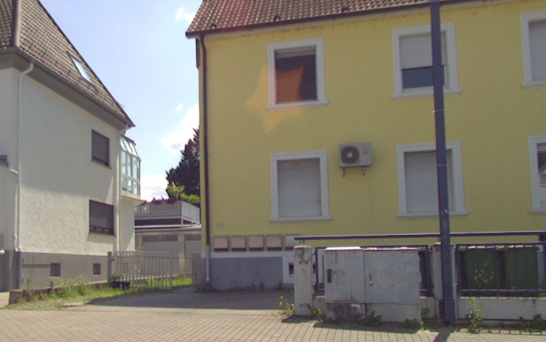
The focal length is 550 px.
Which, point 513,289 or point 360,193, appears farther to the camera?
point 360,193

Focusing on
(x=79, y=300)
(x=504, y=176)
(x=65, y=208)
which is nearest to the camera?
(x=79, y=300)

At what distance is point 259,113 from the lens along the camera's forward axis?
1563 centimetres

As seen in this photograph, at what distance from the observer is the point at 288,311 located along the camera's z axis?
945 cm

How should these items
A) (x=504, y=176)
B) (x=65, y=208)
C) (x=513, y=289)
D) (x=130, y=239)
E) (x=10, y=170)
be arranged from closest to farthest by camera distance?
(x=513, y=289) < (x=504, y=176) < (x=10, y=170) < (x=65, y=208) < (x=130, y=239)

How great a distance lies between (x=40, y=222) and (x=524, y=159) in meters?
14.3

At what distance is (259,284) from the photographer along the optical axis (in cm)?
1483

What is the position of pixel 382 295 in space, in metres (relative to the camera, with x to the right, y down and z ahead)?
(1.65, 1.87, 8.90)

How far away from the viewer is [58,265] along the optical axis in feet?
61.3

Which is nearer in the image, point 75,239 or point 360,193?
point 360,193

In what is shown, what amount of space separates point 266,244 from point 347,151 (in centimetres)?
315

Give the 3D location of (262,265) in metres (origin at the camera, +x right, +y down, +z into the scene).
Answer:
(-0.29, 2.47, 14.93)

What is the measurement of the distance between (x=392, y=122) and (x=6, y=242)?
38.2 ft

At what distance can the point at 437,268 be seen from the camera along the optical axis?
362 inches

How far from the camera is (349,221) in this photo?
1498cm

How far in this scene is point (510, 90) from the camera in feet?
49.7

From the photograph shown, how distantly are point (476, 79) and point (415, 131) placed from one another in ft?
6.12

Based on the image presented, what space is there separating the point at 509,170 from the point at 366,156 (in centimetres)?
336

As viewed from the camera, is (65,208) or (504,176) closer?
(504,176)

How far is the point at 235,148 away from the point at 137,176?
13.3m

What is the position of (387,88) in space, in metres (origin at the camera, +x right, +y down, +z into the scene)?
(2.86, -2.04, 15.46)

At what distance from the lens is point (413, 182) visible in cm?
1517

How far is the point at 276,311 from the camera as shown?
980 centimetres
